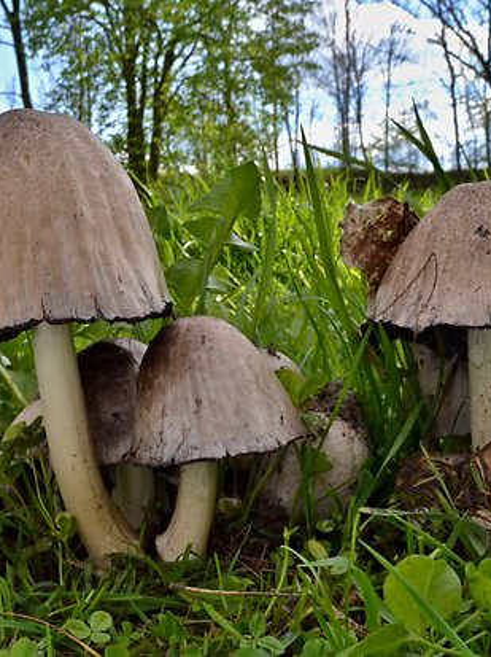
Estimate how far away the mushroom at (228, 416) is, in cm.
21.5
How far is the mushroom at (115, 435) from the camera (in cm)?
24.7
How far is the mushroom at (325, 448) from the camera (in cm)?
24.9
